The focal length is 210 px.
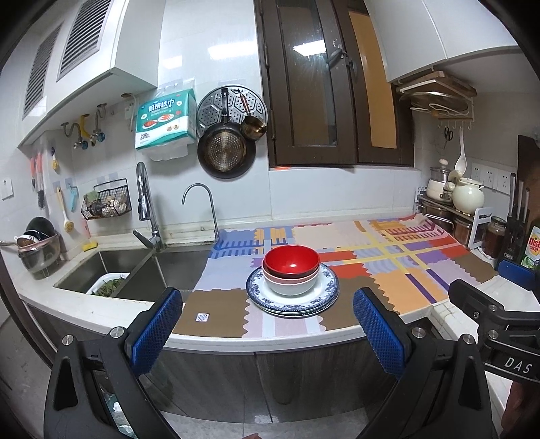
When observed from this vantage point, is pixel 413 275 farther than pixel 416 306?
Yes

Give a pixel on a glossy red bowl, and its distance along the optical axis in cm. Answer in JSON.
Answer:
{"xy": [291, 261], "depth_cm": 47.1}

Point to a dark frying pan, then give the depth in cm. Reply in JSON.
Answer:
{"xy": [225, 152], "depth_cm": 70.3}

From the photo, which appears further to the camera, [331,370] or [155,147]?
[155,147]

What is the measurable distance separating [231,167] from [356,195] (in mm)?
523

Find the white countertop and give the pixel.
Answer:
[84, 307]

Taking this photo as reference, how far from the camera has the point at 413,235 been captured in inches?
26.48

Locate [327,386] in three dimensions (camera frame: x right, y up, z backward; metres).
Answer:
(0.172, -0.456, -0.458)

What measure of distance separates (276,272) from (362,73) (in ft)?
3.061

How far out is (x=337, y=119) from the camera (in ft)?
2.242

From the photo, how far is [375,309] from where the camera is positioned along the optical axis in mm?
83

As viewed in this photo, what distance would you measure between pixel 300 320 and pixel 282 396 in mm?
334

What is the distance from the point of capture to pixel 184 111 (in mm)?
586

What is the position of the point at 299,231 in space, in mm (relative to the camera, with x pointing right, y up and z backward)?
(121, -8, -799)

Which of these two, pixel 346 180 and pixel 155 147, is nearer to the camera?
pixel 155 147

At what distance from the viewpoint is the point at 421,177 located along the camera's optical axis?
30.83 inches

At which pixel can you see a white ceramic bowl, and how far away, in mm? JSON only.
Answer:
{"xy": [290, 288], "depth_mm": 398}

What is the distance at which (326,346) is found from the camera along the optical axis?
0.368m

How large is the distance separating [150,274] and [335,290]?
66.7 centimetres

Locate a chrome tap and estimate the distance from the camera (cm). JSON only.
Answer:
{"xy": [145, 209], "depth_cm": 53.5}

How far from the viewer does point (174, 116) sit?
58.7cm

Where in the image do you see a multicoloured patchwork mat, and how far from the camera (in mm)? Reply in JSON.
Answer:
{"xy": [398, 266], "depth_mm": 503}

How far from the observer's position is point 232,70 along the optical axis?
24.44 inches
